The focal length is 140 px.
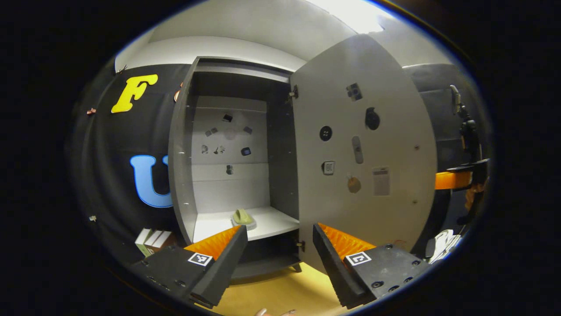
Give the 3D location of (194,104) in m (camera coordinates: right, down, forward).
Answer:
(-0.352, -0.262, 0.472)

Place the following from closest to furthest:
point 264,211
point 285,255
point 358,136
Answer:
point 358,136 → point 285,255 → point 264,211

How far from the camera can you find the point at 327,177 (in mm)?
330

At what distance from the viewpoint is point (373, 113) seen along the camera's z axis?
21.6 cm

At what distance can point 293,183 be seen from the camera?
489mm

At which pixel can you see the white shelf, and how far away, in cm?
[271, 224], 43.3 cm

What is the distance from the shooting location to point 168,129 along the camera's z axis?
1.917ft

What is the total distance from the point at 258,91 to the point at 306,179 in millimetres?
458

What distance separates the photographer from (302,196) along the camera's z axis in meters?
0.414

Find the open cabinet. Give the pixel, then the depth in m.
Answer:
[232,145], 0.617 m

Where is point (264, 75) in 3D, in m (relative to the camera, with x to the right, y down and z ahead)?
(-0.048, -0.324, 0.398)

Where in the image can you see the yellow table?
(280, 294)

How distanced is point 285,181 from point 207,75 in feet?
1.739

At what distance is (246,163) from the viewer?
25.21 inches

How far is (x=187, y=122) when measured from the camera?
15.07 inches

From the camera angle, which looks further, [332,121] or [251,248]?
[251,248]

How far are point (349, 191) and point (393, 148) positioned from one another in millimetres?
139

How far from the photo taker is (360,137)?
0.248 meters

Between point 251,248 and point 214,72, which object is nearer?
point 214,72

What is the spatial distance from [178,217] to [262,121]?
0.601 m
